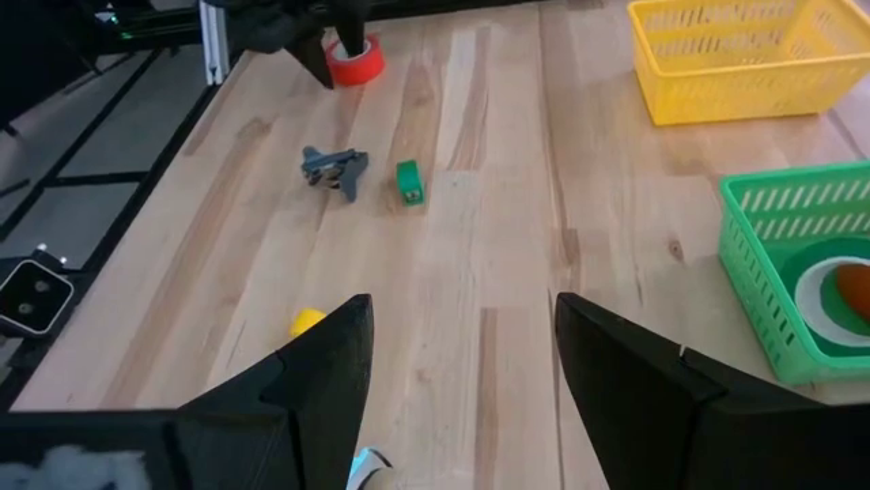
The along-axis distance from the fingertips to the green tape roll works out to 4.6 in.
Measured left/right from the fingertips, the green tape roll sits 7.8 in right.
